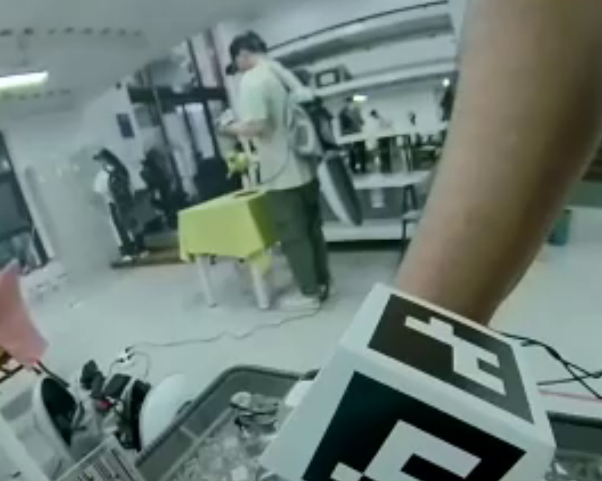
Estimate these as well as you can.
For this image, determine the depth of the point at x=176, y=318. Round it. About 242 cm.
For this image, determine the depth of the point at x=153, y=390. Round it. About 91 cm.
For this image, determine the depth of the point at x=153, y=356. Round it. About 190 cm.
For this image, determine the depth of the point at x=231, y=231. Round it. About 219 cm.
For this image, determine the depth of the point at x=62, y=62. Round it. About 336 cm.
